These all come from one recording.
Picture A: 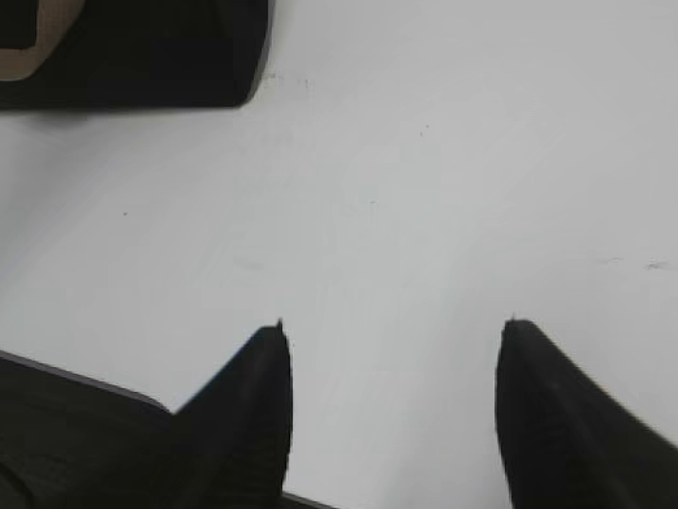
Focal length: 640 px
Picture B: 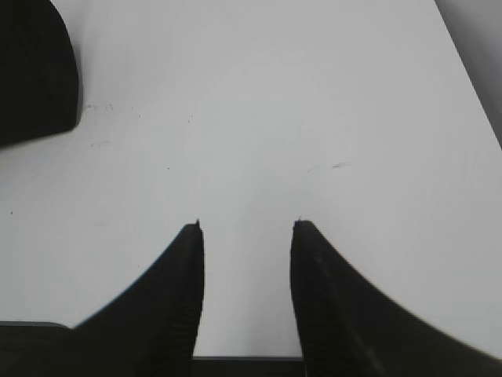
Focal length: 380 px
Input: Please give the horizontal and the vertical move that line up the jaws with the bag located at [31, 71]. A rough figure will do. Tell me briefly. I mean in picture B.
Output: About 19 centimetres left and 1 centimetre up.
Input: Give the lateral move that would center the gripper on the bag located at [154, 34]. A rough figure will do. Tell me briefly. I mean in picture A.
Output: 14 centimetres left or so.
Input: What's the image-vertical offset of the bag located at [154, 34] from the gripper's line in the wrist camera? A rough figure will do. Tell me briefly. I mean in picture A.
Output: Looks like 3 centimetres up.
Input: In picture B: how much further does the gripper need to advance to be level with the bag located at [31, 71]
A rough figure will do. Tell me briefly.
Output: 27 centimetres ahead.
